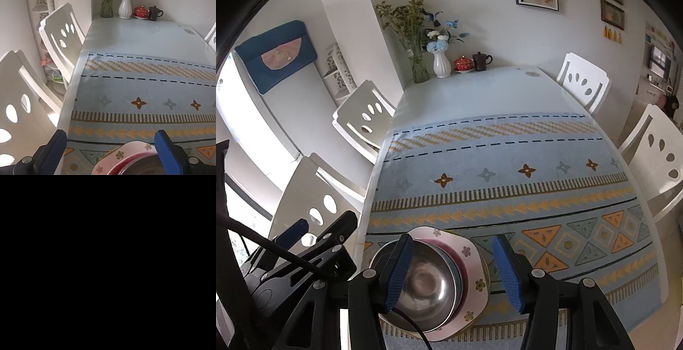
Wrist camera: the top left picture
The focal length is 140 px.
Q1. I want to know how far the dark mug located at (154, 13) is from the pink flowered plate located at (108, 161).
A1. 0.970m

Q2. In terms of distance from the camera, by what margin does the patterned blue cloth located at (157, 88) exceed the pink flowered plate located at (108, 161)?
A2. 0.196m

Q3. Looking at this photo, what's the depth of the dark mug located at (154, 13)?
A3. 0.860m

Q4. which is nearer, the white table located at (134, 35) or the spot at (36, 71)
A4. the white table located at (134, 35)

